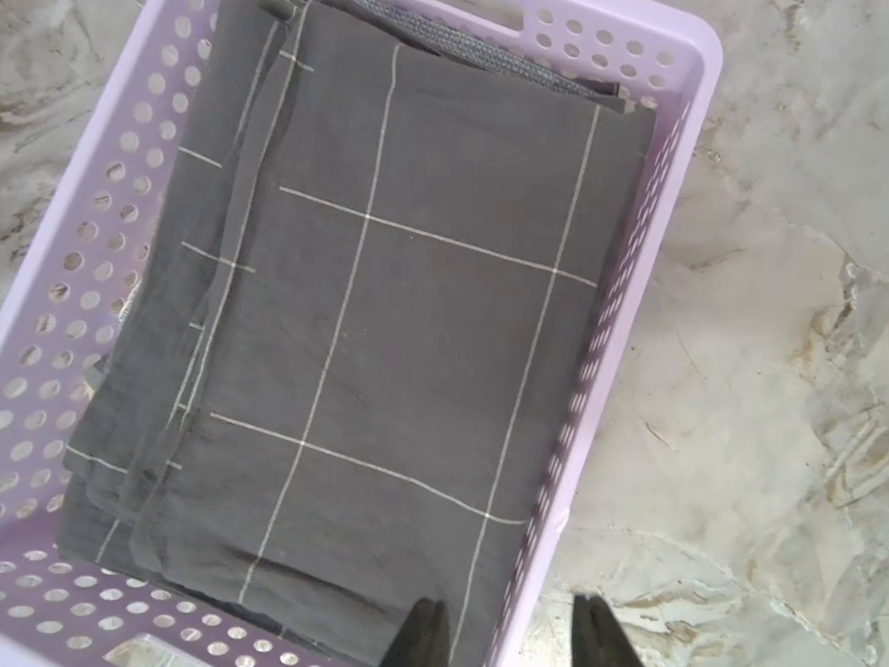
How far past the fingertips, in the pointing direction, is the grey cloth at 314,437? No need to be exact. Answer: about 5 in
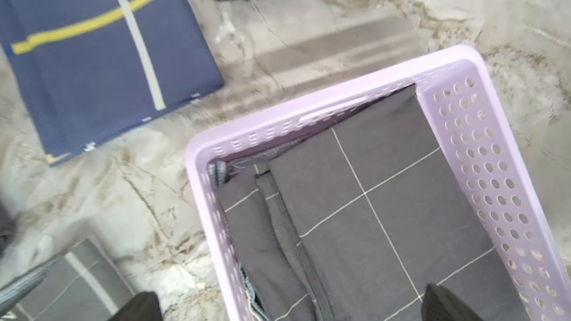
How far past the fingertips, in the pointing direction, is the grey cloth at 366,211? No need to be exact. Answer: about 5 in
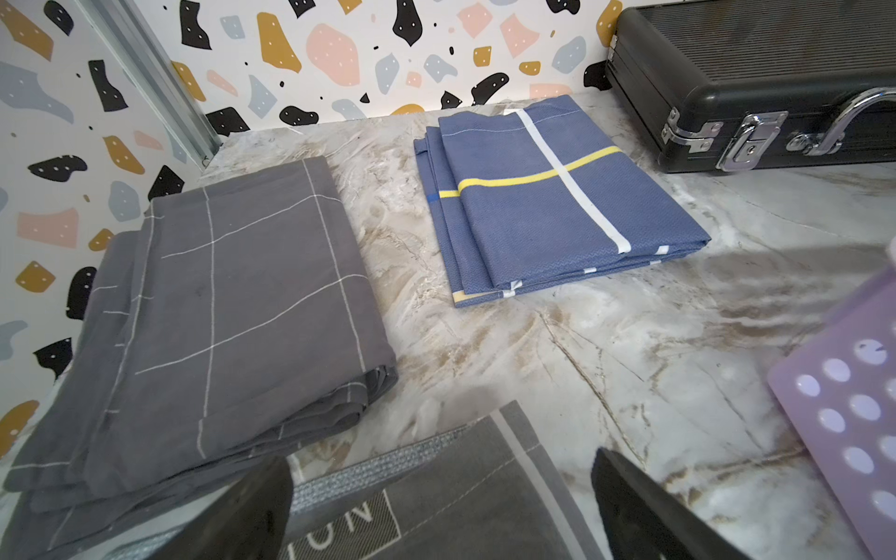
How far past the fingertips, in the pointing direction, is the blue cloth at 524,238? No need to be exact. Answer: about 6 in
